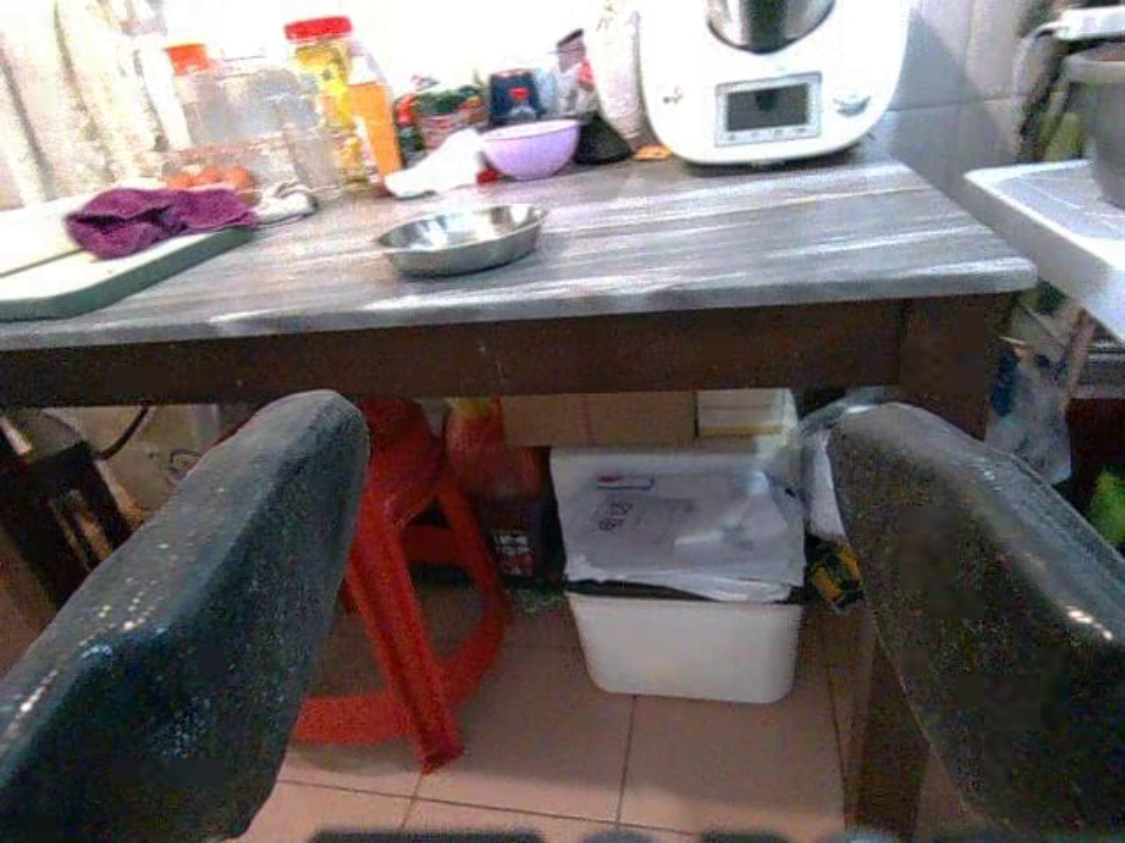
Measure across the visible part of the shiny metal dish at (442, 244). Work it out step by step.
Physical span: about 12.8 cm
Edges: (384, 253), (538, 231)
Span in the image = sqrt((538 - 384)^2 + (253 - 231)^2) = 156 px
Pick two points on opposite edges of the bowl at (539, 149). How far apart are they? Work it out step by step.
Physical span: about 11.9 cm
Edges: (488, 157), (575, 144)
Span in the image = sqrt((575 - 488)^2 + (157 - 144)^2) = 88 px
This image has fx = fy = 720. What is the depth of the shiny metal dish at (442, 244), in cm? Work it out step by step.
Distance = focal length * physical span / span in the image = 720 * 12.8 / 156 = 59.1 cm
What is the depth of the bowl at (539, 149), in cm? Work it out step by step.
Distance = focal length * physical span / span in the image = 720 * 11.9 / 88 = 97.4 cm
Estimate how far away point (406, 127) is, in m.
1.024
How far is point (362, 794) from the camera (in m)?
0.982
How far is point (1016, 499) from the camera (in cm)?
7.0
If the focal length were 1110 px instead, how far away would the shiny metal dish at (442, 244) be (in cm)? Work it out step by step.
Distance = focal length * physical span / span in the image = 1110 * 12.8 / 156 = 91.1 cm
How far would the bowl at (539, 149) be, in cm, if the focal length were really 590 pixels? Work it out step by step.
Distance = focal length * physical span / span in the image = 590 * 11.9 / 88 = 79.8 cm
